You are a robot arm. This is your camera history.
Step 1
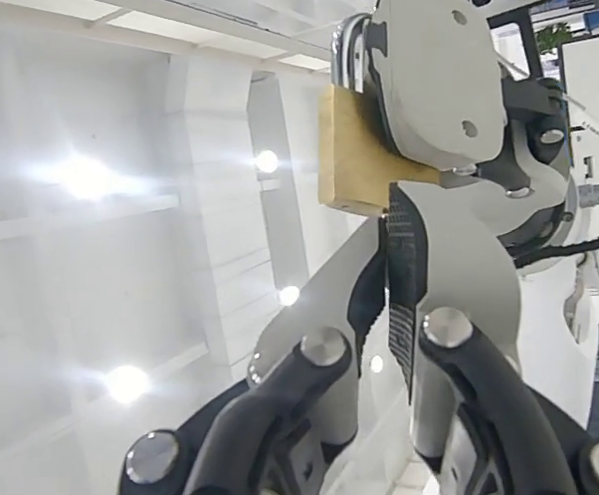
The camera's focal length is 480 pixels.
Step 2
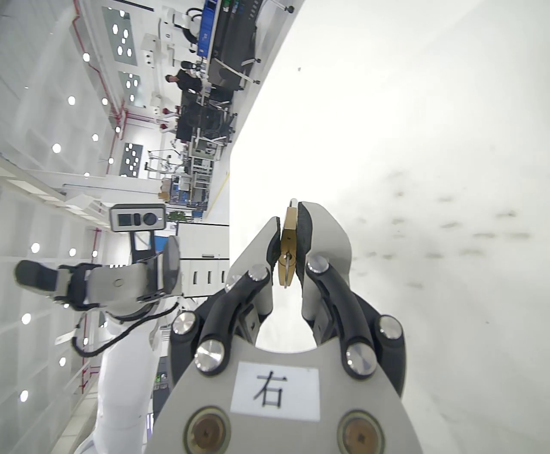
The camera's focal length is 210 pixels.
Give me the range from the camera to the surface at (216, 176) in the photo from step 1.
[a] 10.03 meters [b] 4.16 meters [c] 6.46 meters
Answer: b
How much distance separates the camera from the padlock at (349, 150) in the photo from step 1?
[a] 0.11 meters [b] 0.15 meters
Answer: b
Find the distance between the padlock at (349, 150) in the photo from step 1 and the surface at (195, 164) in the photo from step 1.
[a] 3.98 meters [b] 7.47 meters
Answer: a
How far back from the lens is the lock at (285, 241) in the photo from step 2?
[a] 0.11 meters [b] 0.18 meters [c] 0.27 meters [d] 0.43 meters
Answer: a
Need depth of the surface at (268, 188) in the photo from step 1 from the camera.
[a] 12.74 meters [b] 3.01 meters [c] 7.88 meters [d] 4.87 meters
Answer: d
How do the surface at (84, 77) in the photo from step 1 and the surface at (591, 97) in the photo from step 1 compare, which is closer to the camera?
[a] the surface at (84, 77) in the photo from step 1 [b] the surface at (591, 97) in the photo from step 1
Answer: b
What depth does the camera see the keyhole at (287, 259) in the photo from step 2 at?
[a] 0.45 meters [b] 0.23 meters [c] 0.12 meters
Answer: c
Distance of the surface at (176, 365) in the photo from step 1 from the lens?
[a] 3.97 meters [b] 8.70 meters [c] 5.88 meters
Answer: a
